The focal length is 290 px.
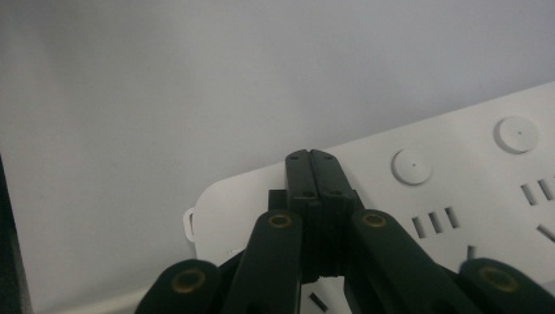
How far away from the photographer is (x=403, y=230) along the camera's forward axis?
2.57 inches

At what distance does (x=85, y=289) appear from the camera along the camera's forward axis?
137mm

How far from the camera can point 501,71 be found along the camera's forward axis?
0.153 m

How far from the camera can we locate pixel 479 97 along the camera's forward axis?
0.150 metres

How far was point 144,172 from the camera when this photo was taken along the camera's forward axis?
151mm

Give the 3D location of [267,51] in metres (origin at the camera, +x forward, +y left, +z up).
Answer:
(0.166, 0.005, 0.062)

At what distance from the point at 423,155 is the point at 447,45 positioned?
89 mm

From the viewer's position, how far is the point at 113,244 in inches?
5.59

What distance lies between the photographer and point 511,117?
113 mm

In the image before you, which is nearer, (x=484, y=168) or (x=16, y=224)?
(x=484, y=168)

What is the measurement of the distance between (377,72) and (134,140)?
0.460ft

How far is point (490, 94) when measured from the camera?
0.150 meters

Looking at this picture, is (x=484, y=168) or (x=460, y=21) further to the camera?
(x=460, y=21)

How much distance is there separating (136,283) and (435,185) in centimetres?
14.0

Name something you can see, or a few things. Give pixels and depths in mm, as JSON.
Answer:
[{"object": "power strip", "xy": [471, 190], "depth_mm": 107}]

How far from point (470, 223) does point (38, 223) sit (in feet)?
0.658

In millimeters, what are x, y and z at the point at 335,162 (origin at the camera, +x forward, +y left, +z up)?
(89, -18, -2)

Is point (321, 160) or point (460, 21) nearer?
point (321, 160)
